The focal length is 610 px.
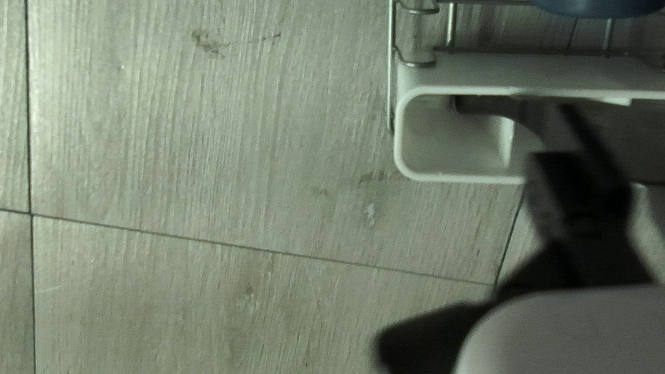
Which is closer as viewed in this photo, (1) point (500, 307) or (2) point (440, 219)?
(1) point (500, 307)

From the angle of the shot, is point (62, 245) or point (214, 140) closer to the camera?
point (214, 140)

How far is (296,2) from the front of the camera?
0.342 m

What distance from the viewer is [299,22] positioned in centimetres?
34.7

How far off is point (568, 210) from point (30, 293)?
40.9 centimetres

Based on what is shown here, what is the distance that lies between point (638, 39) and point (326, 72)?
182 mm

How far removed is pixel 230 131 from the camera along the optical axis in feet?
1.242

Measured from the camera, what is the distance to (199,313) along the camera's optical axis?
0.439 m

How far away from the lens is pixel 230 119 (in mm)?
375

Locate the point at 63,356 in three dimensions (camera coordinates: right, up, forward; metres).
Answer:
(-0.189, -0.119, 0.460)

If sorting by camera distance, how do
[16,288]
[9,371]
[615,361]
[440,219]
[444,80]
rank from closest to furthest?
[615,361], [444,80], [440,219], [16,288], [9,371]

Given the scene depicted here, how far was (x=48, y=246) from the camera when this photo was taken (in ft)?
1.380

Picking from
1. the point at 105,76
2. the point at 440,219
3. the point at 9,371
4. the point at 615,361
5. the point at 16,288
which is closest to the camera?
the point at 615,361

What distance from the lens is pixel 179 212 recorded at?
1.327ft

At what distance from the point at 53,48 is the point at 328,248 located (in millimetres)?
203

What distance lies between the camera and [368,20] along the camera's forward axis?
0.344m

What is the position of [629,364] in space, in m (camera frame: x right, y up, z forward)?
(0.036, -0.021, 0.074)

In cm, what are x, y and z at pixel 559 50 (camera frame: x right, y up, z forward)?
(13.1, 7.9, 34.3)

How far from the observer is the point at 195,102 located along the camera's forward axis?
0.371 meters

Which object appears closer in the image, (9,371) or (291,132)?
(291,132)

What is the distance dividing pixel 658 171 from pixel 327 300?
0.302 meters

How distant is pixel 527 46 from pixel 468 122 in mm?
68

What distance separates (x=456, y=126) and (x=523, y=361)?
0.247 metres
